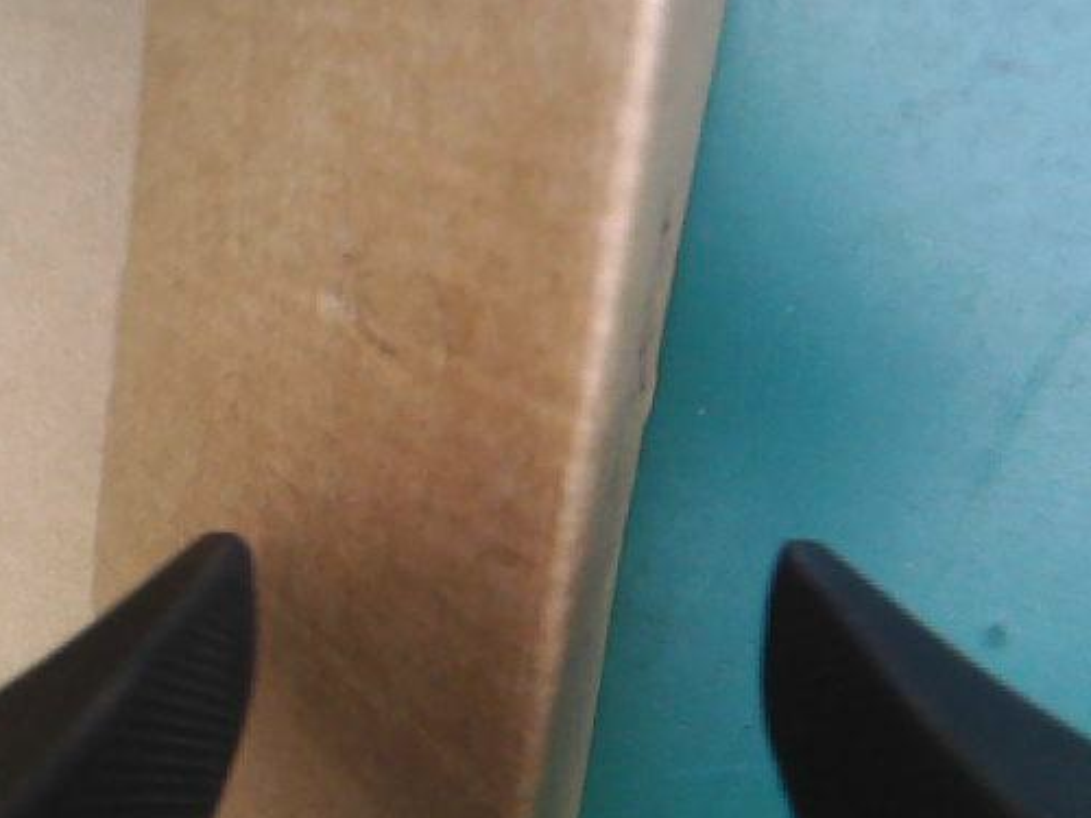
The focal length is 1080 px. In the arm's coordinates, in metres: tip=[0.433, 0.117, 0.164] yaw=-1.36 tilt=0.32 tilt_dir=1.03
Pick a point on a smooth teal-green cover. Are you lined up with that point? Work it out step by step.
Smooth teal-green cover: pixel (932, 332)
Where the gripper would land: (608, 441)
Gap right in the picture ≈ 0.055 m
Gap up in the picture ≈ 0.024 m
Picture right, in the arm's axes = (cos(yaw), sin(yaw)) = (cos(-1.36), sin(-1.36)) = (0.209, -0.978)
Picture up, in the arm's axes = (-sin(yaw), cos(yaw)) = (0.978, 0.209)
Move = gap right * picture right + gap up * picture up = 0.055 * (0.209, -0.978) + 0.024 * (0.978, 0.209) = (0.035, -0.049) m
Target = tip + move = (0.433, 0.117) + (0.035, -0.049) = (0.468, 0.068) m
Distance to move = sqrt(0.035^2 + (-0.049)^2) = 0.060 m
Lined up (within 0.02 m)? 0.060 >= 0.02, so no
